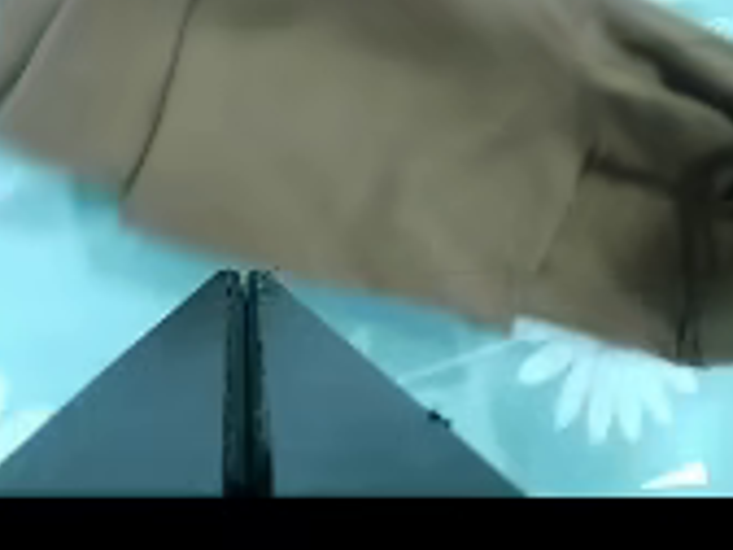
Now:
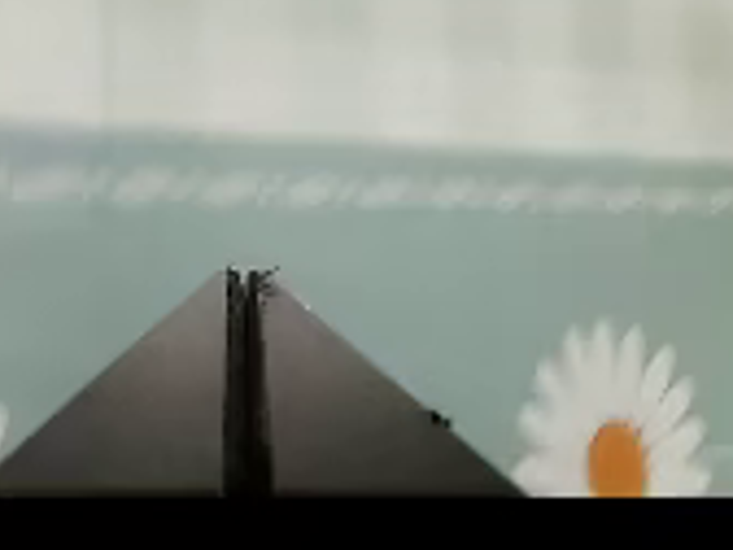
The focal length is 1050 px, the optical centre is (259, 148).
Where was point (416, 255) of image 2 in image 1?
[387, 172]
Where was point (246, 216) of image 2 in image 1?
[209, 175]
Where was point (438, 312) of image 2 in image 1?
[415, 221]
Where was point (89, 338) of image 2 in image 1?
[76, 319]
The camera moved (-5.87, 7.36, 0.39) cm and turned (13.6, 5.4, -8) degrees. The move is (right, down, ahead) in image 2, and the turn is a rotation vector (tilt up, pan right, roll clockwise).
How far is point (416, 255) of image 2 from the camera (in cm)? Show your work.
In image 1: (387, 172)
Lens distortion: small
Without the rotation = (387, 172) rotated by (-13.6, -5.4, 8) degrees = (268, 437)
Parallax in y = 437 - 255 = 182 px
Pixels from centre = 437 - 148 = 289 px
Depth = (focal length · move down - pixels from centre · move ahead) / parallax = (1050 · 7.36 - 289 · 0.39) / 182 = (7728 - 112.71) / 182 = 7615.29 / 182 = 41.8 cm
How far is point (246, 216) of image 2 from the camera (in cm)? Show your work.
In image 1: (209, 175)
Lens distortion: small
Without the rotation = (209, 175) rotated by (-13.6, -5.4, 8) degrees = (84, 417)
Parallax in y = 417 - 216 = 201 px
Pixels from centre = 417 - 148 = 269 px
Depth = (focal length · move down - pixels from centre · move ahead) / parallax = (1050 · 7.36 - 269 · 0.39) / 201 = (7728 - 104.91) / 201 = 7623.09 / 201 = 37.9 cm
